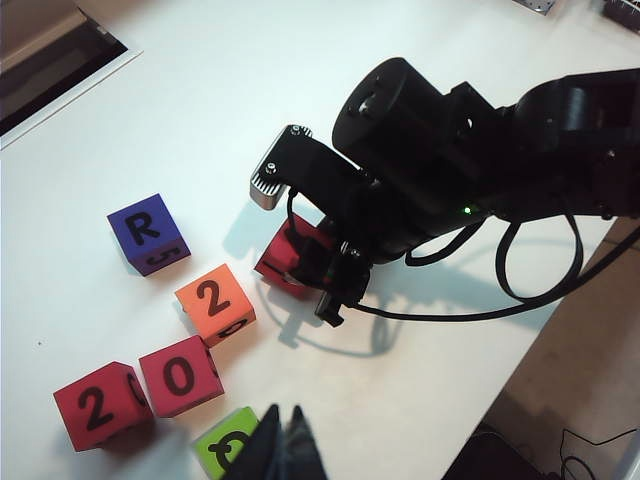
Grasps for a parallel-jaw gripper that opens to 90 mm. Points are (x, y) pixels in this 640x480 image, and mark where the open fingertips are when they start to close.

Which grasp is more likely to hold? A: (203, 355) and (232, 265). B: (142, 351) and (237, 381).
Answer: B

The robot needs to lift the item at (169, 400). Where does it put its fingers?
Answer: [[178, 332], [229, 352]]

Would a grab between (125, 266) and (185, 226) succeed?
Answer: Yes

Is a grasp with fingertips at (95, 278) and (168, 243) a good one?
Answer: No

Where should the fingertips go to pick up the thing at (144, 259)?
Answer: [[116, 255], [187, 222]]

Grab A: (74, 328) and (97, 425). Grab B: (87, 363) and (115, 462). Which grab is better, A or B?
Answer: B

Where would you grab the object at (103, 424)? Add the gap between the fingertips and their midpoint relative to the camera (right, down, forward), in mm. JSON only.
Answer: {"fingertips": [[89, 362], [132, 454]], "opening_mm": 88, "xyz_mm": [-186, 141, 388]}

